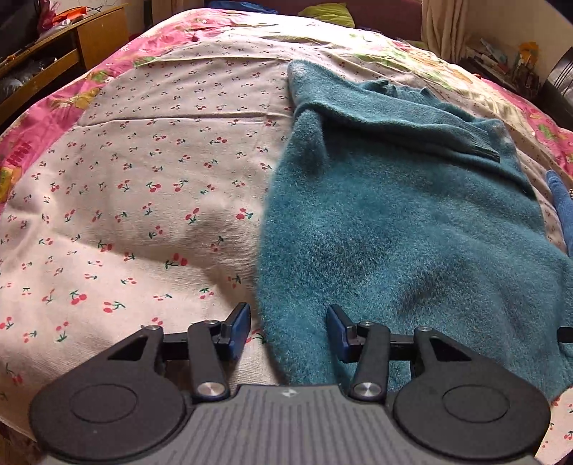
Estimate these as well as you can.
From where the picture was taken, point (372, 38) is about 77.1cm away.
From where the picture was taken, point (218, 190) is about 22.9cm away.
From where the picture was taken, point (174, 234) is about 20.0cm away.
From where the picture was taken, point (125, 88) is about 34.0cm away.
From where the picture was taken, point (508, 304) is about 18.7cm away.
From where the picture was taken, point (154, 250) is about 19.6cm away.
